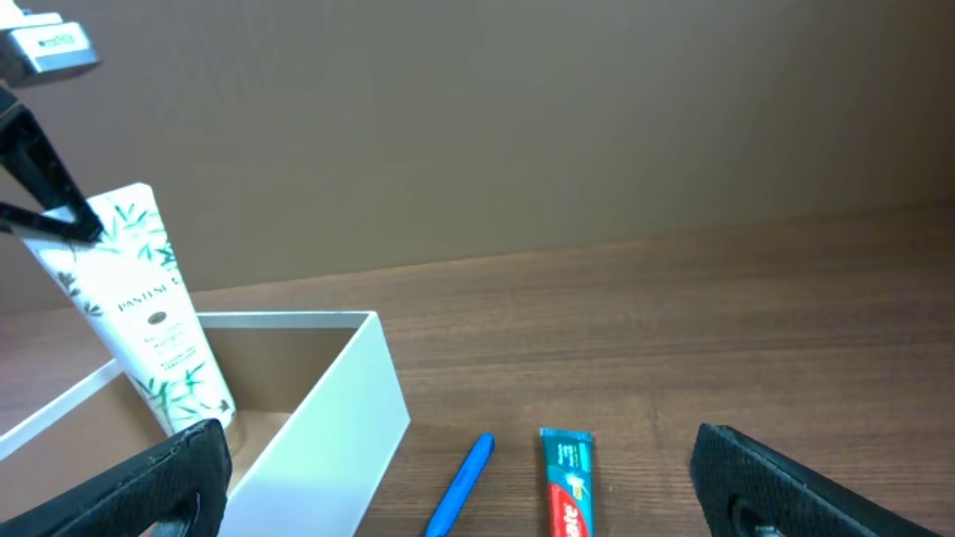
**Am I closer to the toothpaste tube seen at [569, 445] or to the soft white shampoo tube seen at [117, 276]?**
Should be the toothpaste tube.

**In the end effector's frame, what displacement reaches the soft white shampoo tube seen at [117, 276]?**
Shift 9.0 inches to the left, 2.4 inches down and 8.0 inches forward.

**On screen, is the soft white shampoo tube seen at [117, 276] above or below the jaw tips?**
The soft white shampoo tube seen at [117, 276] appears above the jaw tips in the camera image.

